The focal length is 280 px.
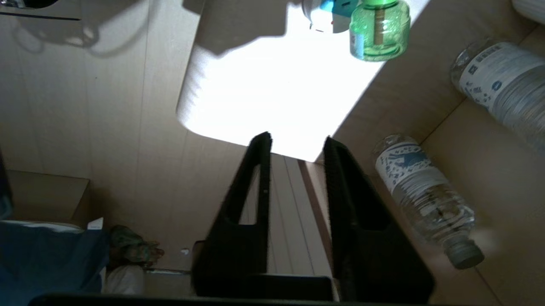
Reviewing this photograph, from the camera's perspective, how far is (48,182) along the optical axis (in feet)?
4.196

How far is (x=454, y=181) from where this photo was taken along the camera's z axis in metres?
0.371

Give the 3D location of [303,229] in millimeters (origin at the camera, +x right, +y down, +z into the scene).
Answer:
(35, 89, 324)

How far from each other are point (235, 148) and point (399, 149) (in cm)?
103.1

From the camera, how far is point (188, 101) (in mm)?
347

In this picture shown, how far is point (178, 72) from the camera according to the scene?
108.4 cm

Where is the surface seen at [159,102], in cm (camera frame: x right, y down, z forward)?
(-48.2, -21.8, 115.6)

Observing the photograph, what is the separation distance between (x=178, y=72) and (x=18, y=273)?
2.976 ft

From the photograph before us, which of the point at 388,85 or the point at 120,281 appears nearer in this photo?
the point at 388,85

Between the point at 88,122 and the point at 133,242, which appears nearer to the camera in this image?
the point at 88,122

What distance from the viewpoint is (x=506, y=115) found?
0.927 ft

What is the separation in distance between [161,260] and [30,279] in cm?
96.1

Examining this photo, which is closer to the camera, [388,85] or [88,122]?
[388,85]

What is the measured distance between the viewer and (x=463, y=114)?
398 millimetres

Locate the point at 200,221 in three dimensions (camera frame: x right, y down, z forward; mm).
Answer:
(-445, 406, 1670)

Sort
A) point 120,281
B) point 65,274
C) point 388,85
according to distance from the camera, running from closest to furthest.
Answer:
point 388,85 → point 65,274 → point 120,281

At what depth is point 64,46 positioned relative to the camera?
97.2 cm

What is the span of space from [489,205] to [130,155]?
1.357 m

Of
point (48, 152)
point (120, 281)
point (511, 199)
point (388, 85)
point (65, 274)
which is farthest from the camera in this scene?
point (120, 281)

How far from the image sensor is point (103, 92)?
1.096m

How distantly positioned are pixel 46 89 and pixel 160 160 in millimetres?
519

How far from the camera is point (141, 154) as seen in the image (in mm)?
1304

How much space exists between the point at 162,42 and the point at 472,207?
105.6 centimetres
